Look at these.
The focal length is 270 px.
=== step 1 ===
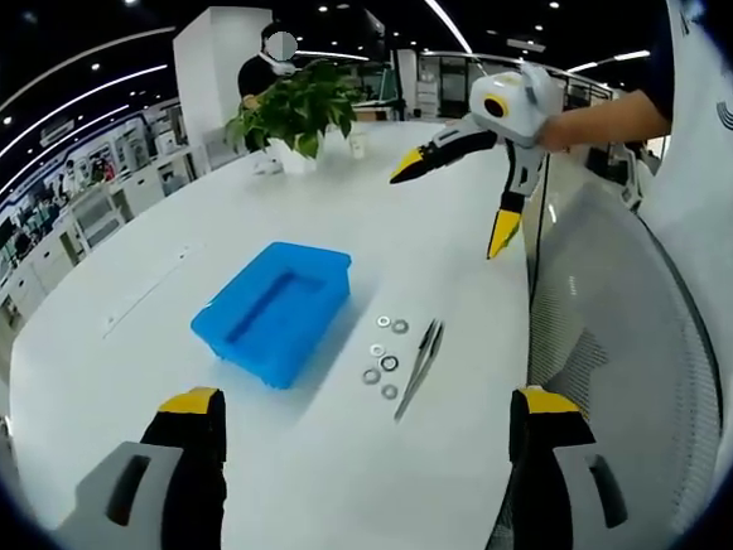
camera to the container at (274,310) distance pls ~31.4 cm.
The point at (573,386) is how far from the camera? ~18.8 cm.
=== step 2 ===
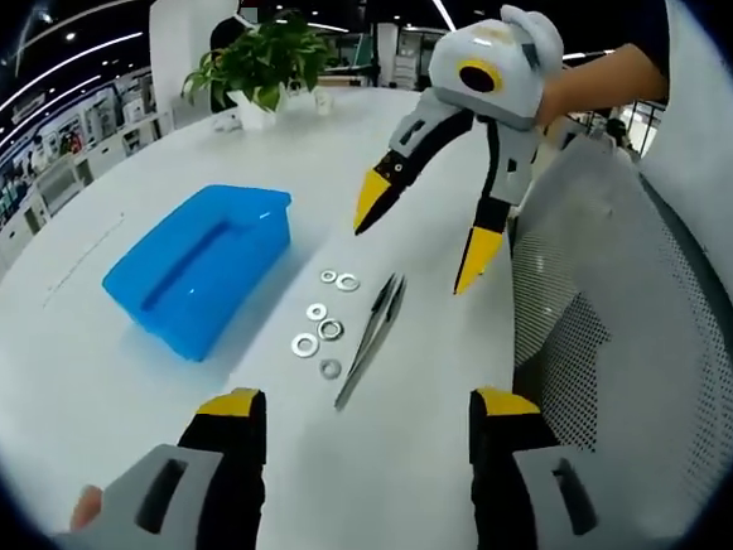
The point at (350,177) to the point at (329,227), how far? ~13.3 cm.
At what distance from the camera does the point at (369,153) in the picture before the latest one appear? ~88.4 cm.
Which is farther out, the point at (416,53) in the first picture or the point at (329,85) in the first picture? The point at (416,53) in the first picture.
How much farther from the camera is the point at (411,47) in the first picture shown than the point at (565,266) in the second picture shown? 425.0 cm.
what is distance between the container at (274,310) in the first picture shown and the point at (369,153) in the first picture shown ~75.5 cm.
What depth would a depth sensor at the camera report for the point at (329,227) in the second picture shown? ~28.3 cm.
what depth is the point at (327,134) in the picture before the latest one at ~132.4 cm.
